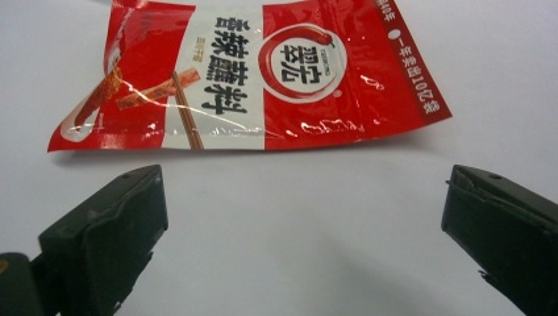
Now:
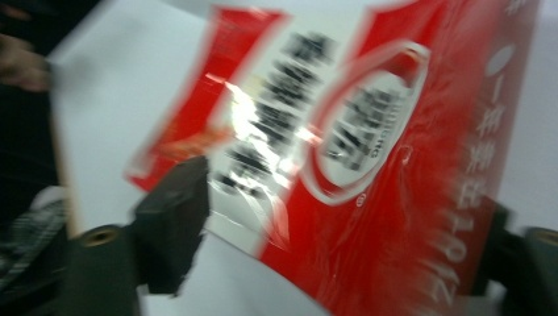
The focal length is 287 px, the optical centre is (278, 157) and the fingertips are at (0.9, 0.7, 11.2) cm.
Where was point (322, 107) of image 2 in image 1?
[263, 56]
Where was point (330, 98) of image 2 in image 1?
[267, 51]
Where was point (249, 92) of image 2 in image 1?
[198, 51]
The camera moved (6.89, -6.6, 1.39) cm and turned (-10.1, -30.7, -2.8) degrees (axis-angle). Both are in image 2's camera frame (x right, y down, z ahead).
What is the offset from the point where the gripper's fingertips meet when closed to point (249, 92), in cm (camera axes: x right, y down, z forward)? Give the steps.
Match in image 1: (198, 51)
Lens distortion: small
Without the rotation = (198, 51) rotated by (10.1, 30.7, 2.8) degrees = (363, -13)
Disparity in x = 363 − 249 = 114 px
Pixels from centre = 363 − 278 = 85 px
Depth = (focal length × move right − pixels from centre × move ahead) ÷ disparity = (287 × 6.89 − 85 × 1.39) ÷ 114 = (1977.43 − 118.15) ÷ 114 = 1859.28 ÷ 114 = 16.3 cm
Right of the camera = (x − centre x) × depth ÷ focal length = (249 − 278) × 16.3 ÷ 287 = -1.6 cm
Down from the camera = (y − centre y) × depth ÷ focal length = (92 − 157) × 16.3 ÷ 287 = -3.7 cm
From the fingertips = (right, down, depth) − fingertips = (-1.6, -3.7, 16.3) − (0.9, 0.7, 11.2) = (-2.5, -4.4, 5.1) cm
Between the fingers? no
